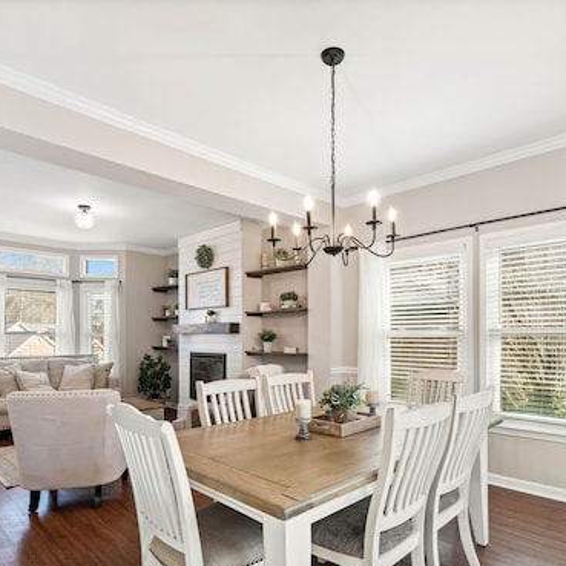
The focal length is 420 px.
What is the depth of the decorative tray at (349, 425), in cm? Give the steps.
Endpoints: (309, 428), (380, 424)
Actual size ≈ 38.7 cm
Size in the image = √((380 − 309)² + (428 − 424)²) = 71 px
Depth = focal length × actual size ÷ size in the image = 420 × 38.7 ÷ 71 = 228.9 cm
